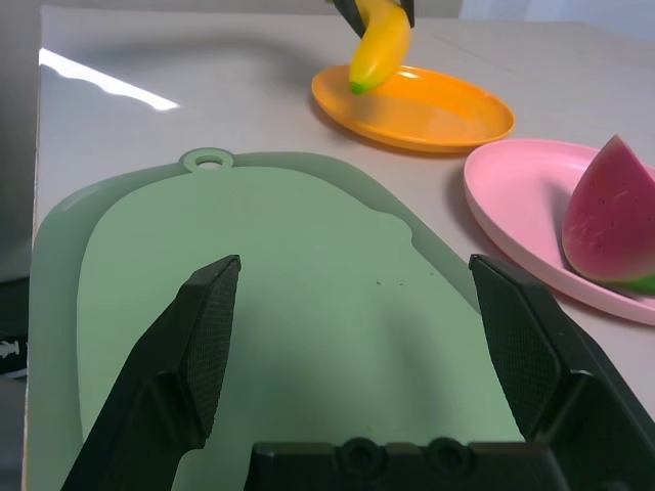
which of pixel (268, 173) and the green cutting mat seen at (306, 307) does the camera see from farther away Pixel (268, 173).
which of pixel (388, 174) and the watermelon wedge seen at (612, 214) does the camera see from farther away Pixel (388, 174).
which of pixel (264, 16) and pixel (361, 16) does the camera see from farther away Pixel (264, 16).
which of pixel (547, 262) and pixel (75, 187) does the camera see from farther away Pixel (75, 187).
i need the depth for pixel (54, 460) 14.0 centimetres.
